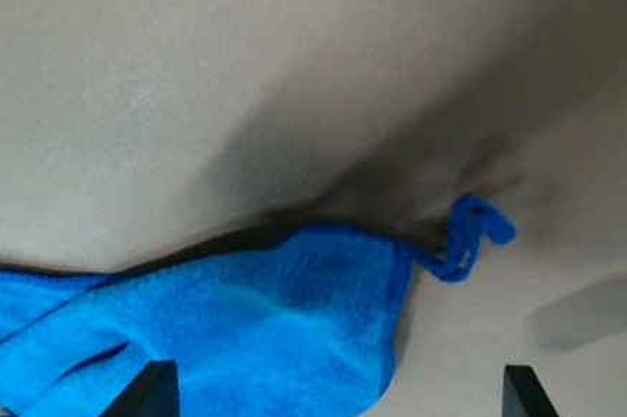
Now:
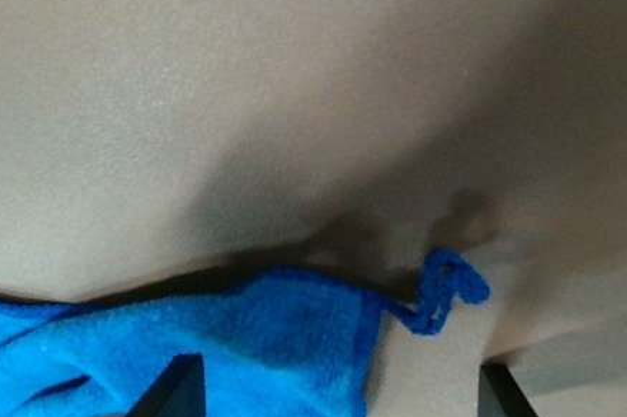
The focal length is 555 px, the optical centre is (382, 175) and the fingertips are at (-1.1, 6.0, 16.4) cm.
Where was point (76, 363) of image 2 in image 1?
[117, 327]
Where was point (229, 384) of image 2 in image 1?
[261, 346]
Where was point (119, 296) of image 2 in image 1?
[156, 262]
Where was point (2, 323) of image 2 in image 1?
[39, 297]
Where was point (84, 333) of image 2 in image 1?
[126, 296]
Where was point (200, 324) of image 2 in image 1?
[241, 278]
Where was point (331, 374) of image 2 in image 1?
[366, 319]
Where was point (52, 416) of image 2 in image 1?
[89, 384]
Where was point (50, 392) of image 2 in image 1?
[86, 363]
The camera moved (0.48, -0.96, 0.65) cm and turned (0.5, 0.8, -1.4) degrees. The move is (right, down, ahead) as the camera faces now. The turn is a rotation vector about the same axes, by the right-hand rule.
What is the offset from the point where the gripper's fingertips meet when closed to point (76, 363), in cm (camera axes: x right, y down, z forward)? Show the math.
Same point in image 1: (117, 327)
Lens distortion: small
Without the rotation = (117, 327) rotated by (-0.5, -0.8, 1.4) degrees = (103, 327)
Shift in y = 327 - 363 = -36 px
Pixels from centre = 327 - 175 = 152 px
Depth = (focal length * move down - pixels from centre * move ahead) / shift = (555 * (-0.96) - 152 * 0.65) / (-36) = (-532.8 - 98.8) / (-36) = -631.6 / (-36) = 17.5 cm
Right of the camera: about -9.7 cm
Down from the camera: about 6.1 cm
From the fingertips = (right, down, depth) - fingertips = (-9.7, 6.1, 17.5) - (-1.1, 6.0, 16.4) = (-8.6, 0.1, 1.1) cm
Would closing now pinch that exact spot? no
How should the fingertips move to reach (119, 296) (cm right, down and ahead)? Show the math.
Same point in image 1: (156, 262)
Lens distortion: small
Without the rotation = (156, 262) rotated by (-0.5, -0.8, 1.4) degrees = (144, 262)
Shift in y = 262 - 296 = -34 px
Pixels from centre = 262 - 175 = 87 px
Depth = (focal length * move down - pixels from centre * move ahead) / shift = (555 * (-0.96) - 87 * 0.65) / (-34) = (-532.8 - 56.55) / (-34) = -589.35 / (-34) = 17.3 cm
Right of the camera = (x - centre x) * depth / focal length = (119 - 382) * 17.3 / 555 = -8.2 cm
Down from the camera = (y - centre y) * depth / focal length = (296 - 175) * 17.3 / 555 = 3.8 cm
From the fingertips = (right, down, depth) - fingertips = (-8.2, 3.8, 17.3) - (-1.1, 6.0, 16.4) = (-7.1, -2.2, 0.9) cm
Would closing now pinch that exact spot? no
